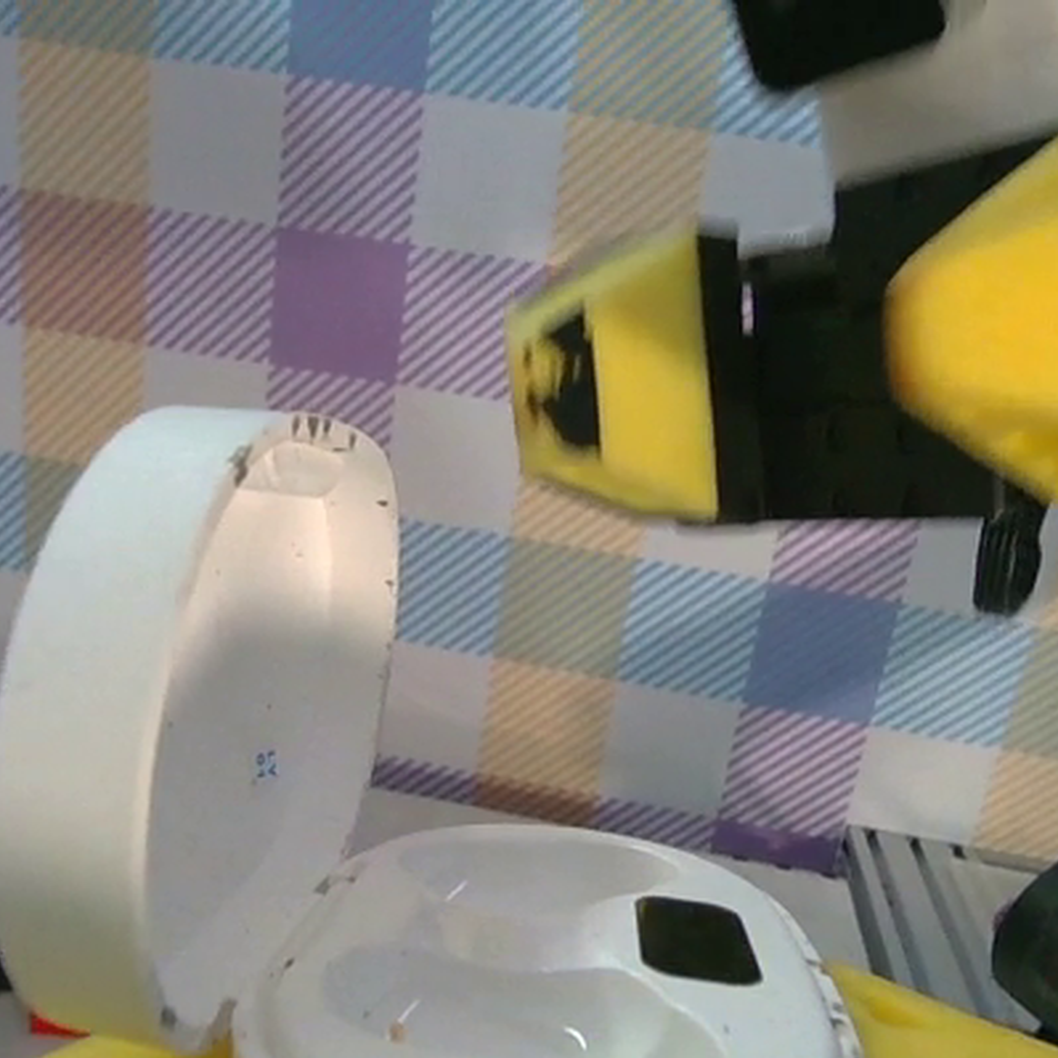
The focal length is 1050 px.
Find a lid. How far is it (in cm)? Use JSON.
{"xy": [271, 523], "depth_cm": 7.7}
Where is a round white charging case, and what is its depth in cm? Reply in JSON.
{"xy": [531, 1048], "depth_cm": 6.0}
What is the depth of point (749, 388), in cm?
22.2
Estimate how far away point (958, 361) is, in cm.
12.4
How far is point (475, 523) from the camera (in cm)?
70.9
